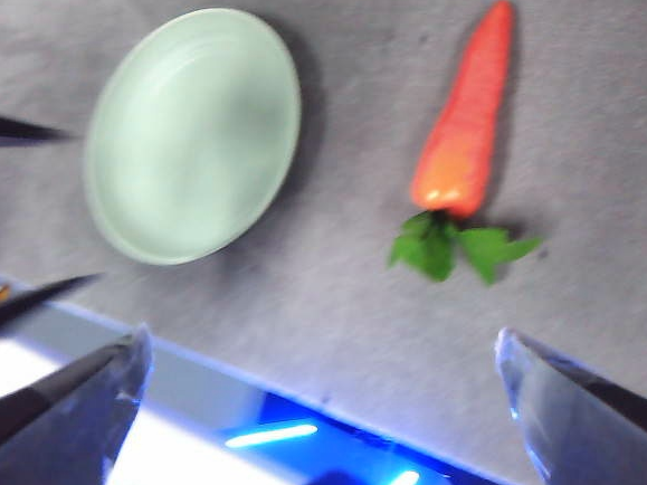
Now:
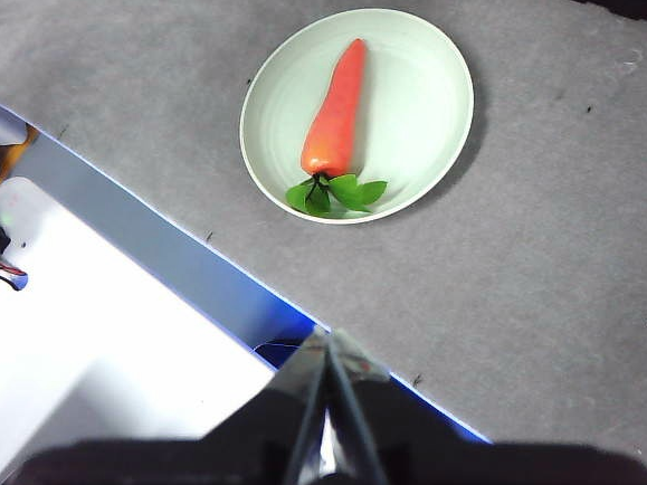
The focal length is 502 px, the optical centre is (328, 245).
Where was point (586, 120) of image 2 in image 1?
[422, 52]
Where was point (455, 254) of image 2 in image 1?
[330, 248]
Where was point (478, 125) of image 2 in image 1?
[318, 99]
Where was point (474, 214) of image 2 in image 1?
[338, 197]
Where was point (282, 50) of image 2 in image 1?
[108, 92]
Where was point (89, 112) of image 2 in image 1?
out of view
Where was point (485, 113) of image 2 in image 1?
[321, 84]
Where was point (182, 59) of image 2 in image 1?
hidden
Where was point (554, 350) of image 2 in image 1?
[454, 323]
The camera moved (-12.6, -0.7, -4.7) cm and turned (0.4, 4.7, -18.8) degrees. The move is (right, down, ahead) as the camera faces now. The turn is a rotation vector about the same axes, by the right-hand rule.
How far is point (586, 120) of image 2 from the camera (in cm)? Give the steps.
Match in image 1: (422, 52)
Lens distortion: small
Corrected for the turn = (422, 52) rotated by (-0.4, -4.7, 18.8) degrees = (436, 92)
Parallax in x = 436 − 586 = -150 px
Pixels from centre = 436 − 328 = 108 px
Depth = (focal length × move right − pixels from centre × move ahead) / parallax = (502 × (-12.6) − 108 × (-4.7)) / (-150) = (-6325.2 − (-507.6)) / (-150) = -5817.6 / (-150) = 38.8 cm
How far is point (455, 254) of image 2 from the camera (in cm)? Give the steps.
Match in image 1: (330, 248)
Lens distortion: small
Corrected for the turn = (330, 248) rotated by (-0.4, -4.7, 18.8) degrees = (288, 245)
Parallax in x = 288 − 455 = -167 px
Pixels from centre = 288 − 328 = -40 px
Depth = (focal length × move right − pixels from centre × move ahead) / parallax = (502 × (-12.6) − (-40) × (-4.7)) / (-167) = (-6325.2 − 188) / (-167) = -6513.2 / (-167) = 39.0 cm
